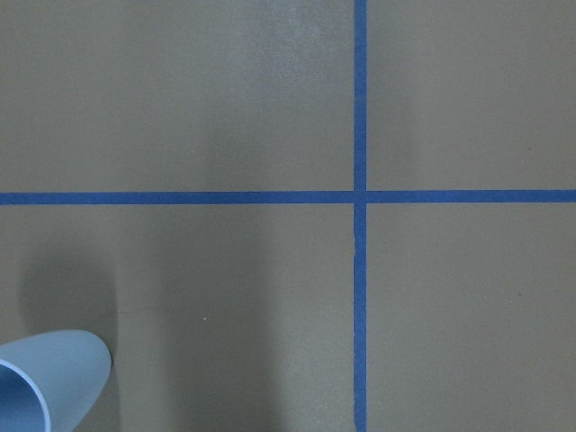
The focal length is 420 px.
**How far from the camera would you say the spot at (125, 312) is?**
The spot at (125, 312) sits 0.34 metres from the camera.

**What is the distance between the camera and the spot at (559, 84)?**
The spot at (559, 84) lies at roughly 0.33 metres from the camera.

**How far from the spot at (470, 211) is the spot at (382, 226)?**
Measured point to point, the spot at (382, 226) and the spot at (470, 211) are 0.07 metres apart.

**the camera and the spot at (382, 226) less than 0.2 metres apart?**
no

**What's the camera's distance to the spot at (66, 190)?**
From the lens, the spot at (66, 190) is about 0.34 metres away.

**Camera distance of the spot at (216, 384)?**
The camera sees the spot at (216, 384) at a depth of 0.34 metres.

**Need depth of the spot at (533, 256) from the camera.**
From where the picture was taken, the spot at (533, 256) is about 0.33 metres away.

